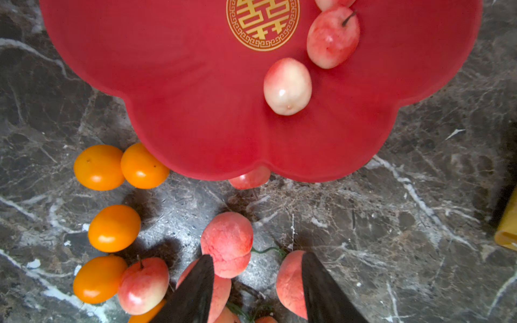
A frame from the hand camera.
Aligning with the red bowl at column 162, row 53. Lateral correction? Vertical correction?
left: 7.0 cm, up: 9.4 cm
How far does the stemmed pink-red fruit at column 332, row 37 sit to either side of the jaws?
right: 5.0 cm
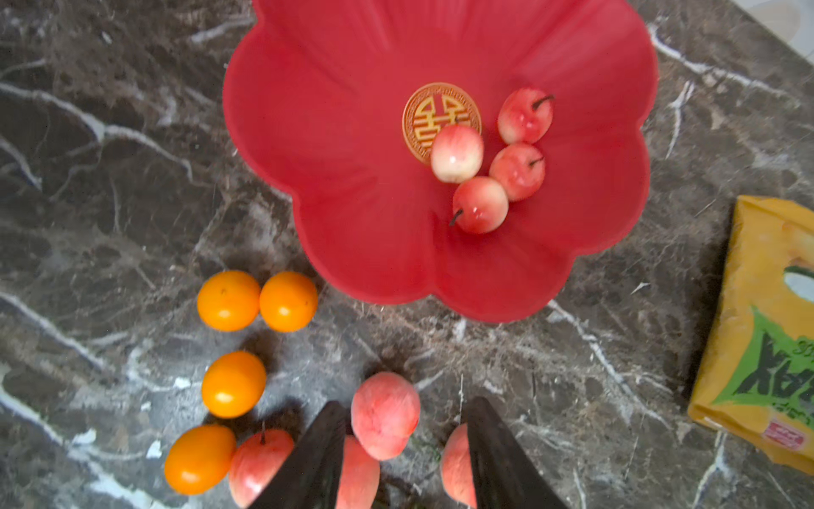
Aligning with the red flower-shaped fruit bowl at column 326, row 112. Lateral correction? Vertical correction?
left: 5.4 cm, up: 8.2 cm
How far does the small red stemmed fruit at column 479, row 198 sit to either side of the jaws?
right: 4.5 cm
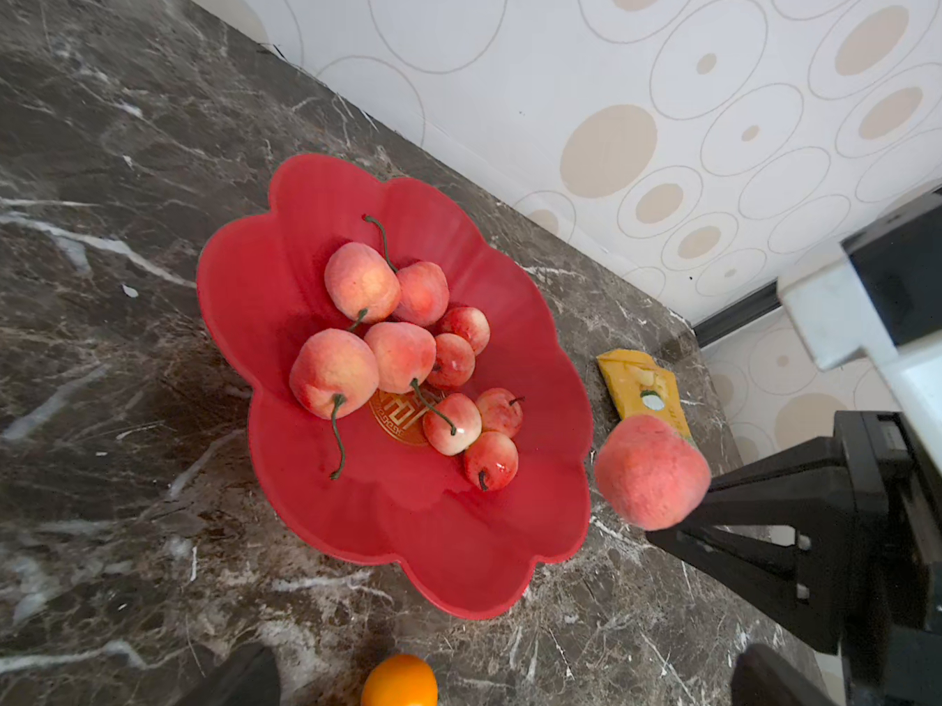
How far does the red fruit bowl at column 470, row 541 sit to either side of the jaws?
left: 1.8 cm
